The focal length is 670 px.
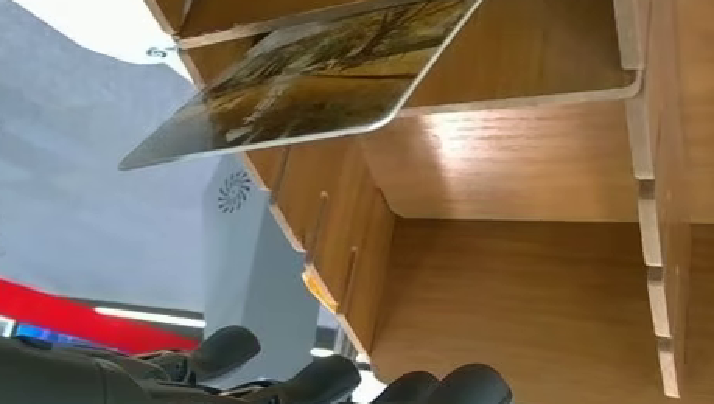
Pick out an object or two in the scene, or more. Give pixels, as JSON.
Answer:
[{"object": "key card", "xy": [313, 75]}]

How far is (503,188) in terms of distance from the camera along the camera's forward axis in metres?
0.210

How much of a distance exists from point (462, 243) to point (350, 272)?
0.039m

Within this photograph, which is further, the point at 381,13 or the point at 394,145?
the point at 394,145

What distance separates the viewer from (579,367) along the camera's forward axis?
0.189 m

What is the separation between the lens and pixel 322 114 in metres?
0.092

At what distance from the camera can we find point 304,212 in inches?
7.65

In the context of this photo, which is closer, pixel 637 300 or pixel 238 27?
pixel 238 27

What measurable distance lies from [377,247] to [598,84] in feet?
0.390

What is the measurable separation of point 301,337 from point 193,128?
1.144 metres

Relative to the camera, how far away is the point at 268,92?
108 mm

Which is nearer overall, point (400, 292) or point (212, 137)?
point (212, 137)

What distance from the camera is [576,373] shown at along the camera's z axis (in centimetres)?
18.9

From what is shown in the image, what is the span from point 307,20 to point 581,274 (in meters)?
0.116

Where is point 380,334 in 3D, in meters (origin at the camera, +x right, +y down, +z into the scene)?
(0.007, 0.044, 0.223)

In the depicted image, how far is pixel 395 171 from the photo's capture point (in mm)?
221

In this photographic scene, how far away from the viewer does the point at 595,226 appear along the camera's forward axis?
207 millimetres

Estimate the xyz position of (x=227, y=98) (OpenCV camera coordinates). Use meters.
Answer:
(-0.022, -0.018, 0.114)
